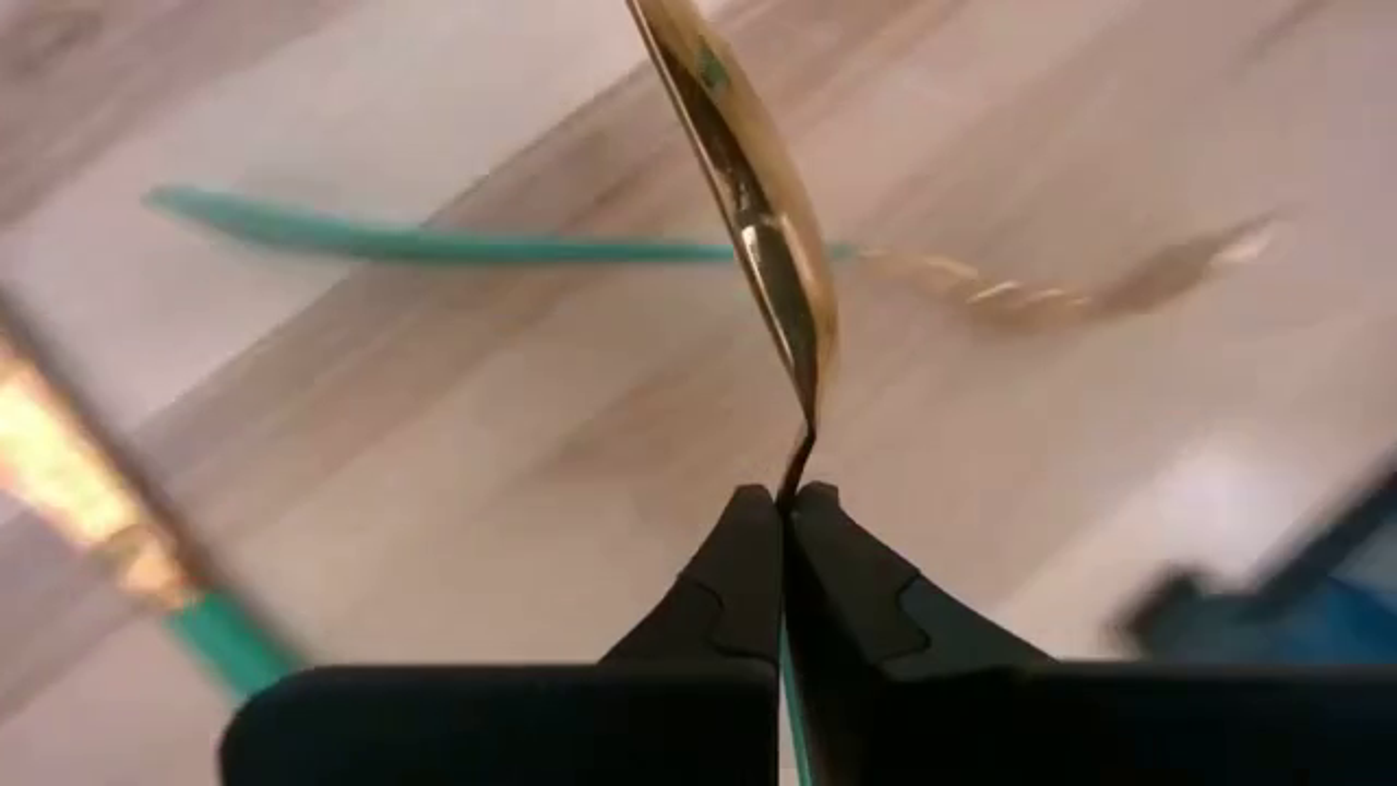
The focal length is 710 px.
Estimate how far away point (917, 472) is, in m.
0.16
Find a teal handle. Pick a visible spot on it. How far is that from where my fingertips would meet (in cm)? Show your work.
Where the fingertips would meet: pixel (770, 523), depth ≈ 11.0 cm
Teal handle: pixel (215, 629), depth ≈ 12.7 cm
Forward = object depth - fingertip depth = 12.7 - 11.0 = 1.7 cm
Right of the fingertips ≈ -9.9 cm
Down from the fingertips ≈ 2.3 cm
Distance = √(forward² + right² + down²) = √(1.7² + (-9.9)² + 2.3²) = 10.3 cm
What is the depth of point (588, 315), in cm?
13.4
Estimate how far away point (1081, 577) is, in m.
0.17
